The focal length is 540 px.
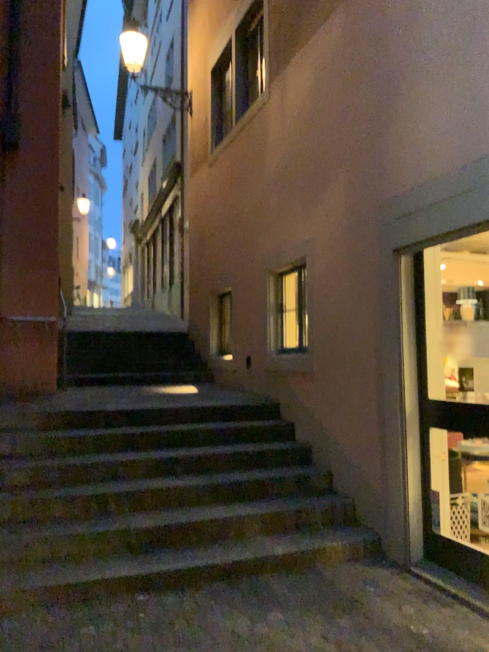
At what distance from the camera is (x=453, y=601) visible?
3133 millimetres

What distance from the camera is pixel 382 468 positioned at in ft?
12.8

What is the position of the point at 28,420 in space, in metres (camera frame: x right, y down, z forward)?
(-1.86, 0.88, 4.71)

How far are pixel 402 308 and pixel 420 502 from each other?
1.35 meters

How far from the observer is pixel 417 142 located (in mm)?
3594

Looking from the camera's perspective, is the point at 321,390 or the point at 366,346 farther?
the point at 321,390

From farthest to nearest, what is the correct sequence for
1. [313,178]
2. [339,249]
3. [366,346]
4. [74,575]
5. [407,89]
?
[313,178] → [339,249] → [366,346] → [407,89] → [74,575]

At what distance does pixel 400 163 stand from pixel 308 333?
1.79 m

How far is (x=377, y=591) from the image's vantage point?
3271 millimetres

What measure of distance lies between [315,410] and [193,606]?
7.12 ft

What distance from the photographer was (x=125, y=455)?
449 cm

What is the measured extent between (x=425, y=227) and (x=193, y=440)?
2720mm

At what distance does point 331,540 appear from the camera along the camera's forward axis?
3.84 meters

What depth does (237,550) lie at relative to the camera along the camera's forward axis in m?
3.64

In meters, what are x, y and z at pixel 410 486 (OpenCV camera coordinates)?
(1.14, 1.14, 3.72)

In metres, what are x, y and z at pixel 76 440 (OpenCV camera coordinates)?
(-1.41, 1.02, 4.58)

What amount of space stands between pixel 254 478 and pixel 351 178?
2545 mm

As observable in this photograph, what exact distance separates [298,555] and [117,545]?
1.21 m

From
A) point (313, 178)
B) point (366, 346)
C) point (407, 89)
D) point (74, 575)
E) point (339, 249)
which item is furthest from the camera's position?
point (313, 178)

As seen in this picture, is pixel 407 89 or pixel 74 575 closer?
pixel 74 575

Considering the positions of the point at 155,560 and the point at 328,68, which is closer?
the point at 155,560

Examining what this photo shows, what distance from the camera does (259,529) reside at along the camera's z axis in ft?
12.8

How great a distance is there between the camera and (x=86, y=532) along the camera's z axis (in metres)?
3.57
